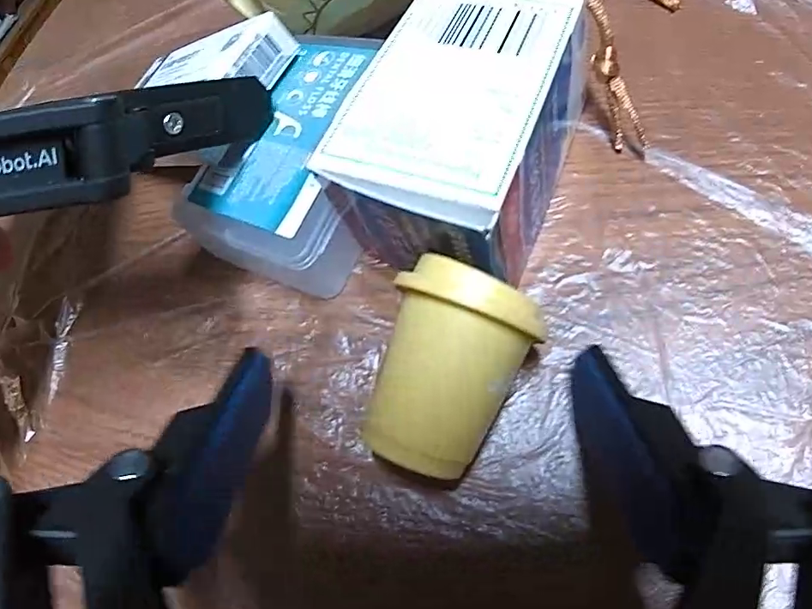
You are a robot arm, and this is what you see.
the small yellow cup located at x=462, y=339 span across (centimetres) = 2.7
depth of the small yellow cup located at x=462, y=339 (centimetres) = 10.4
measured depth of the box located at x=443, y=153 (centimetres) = 10.9
